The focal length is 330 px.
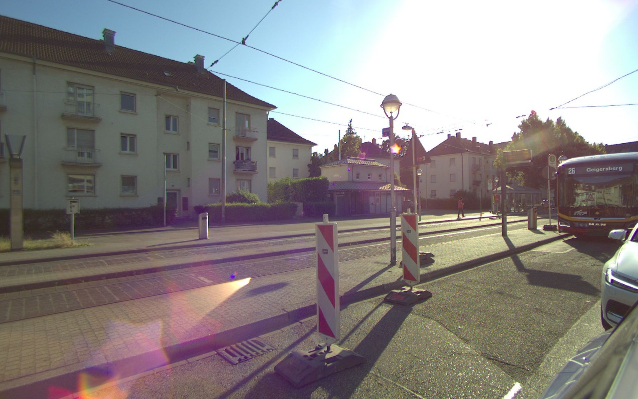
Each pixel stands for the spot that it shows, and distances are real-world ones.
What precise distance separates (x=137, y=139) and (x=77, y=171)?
14.0 ft

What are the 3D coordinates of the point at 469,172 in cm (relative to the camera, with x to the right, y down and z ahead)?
(2831, -415, 6020)

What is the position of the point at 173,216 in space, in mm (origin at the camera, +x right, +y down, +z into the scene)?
(-9371, 1338, 21886)

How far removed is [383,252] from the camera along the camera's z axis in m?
9.73

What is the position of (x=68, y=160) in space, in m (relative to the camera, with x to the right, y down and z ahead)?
(-15.92, -2.20, 21.34)

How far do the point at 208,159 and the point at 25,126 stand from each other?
37.9ft

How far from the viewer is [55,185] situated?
2087 centimetres

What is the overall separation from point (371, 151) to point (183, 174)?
2128 inches

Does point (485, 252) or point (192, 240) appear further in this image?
point (192, 240)

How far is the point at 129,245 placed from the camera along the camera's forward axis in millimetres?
11558

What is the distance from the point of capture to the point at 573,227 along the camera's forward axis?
12.6 metres

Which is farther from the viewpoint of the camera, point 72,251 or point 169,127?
point 169,127

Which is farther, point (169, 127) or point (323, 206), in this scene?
point (323, 206)

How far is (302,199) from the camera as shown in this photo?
32.8 meters

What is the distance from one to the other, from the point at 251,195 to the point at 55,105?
13917mm

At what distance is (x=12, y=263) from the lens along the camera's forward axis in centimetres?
887

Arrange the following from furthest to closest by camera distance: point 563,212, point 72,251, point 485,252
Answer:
point 563,212 > point 72,251 > point 485,252

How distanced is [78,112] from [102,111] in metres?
1.37

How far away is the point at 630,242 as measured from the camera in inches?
162

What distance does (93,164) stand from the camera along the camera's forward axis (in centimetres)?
2160

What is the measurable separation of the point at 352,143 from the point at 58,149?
1925 inches

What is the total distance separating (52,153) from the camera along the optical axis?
20802 mm

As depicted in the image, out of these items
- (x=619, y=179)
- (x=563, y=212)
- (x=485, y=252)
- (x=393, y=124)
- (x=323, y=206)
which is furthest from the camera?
(x=323, y=206)
